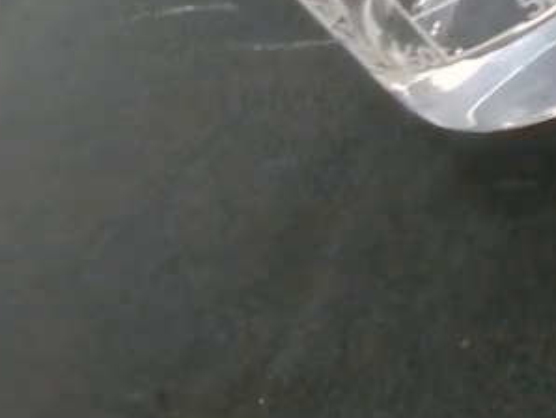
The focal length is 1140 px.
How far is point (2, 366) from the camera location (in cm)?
23.9

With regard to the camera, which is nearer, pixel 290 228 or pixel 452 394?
pixel 452 394

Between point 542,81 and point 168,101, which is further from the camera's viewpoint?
point 168,101

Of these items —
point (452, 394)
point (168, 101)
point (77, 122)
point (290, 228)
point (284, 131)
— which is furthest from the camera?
point (77, 122)

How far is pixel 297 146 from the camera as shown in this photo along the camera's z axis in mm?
209

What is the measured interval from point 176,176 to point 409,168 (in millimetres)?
69

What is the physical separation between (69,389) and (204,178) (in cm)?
4.8

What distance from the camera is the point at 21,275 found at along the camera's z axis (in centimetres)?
26.0

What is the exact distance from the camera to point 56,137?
0.30 meters

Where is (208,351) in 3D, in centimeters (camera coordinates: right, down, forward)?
(-1.2, 2.4, 18.9)

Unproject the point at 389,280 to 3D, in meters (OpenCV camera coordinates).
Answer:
(0.016, 0.011, 0.168)

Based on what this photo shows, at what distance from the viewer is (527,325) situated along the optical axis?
0.14 m

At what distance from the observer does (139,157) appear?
254mm

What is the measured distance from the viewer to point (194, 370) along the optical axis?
18.8 cm

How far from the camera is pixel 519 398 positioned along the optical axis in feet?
0.45

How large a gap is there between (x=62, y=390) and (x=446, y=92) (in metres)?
0.10

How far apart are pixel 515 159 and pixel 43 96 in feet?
0.63

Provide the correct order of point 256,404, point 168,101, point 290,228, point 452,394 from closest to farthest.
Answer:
point 452,394 < point 256,404 < point 290,228 < point 168,101

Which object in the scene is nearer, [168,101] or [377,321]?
[377,321]

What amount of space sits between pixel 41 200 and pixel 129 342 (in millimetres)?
80

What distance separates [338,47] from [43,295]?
0.275 ft

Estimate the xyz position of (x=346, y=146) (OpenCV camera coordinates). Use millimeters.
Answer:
(12, -11, 198)

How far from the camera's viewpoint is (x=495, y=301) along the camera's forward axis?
15.1cm
